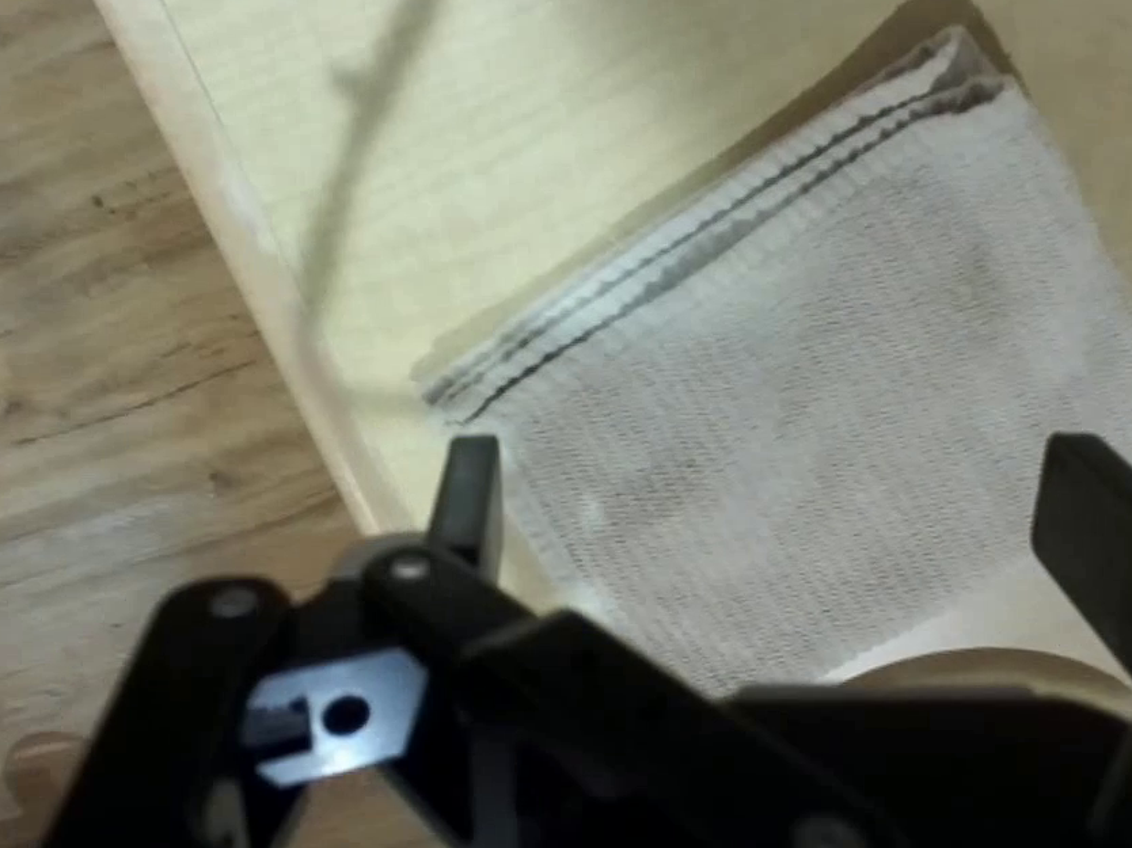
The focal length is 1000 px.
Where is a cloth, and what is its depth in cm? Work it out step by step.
Location: (772, 405)
Edge pixels: (561, 591), (1096, 235)
Apparent size = √((1096 - 561)² + (591 - 235)²) = 643 px
Physical size ≈ 21.4 cm
Distance from the camera = focal length × physical size / apparent size = 1000 × 21.4 / 643 = 33.3 cm
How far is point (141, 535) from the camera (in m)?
1.279
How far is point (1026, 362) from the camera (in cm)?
33.0
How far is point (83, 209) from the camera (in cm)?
111.0
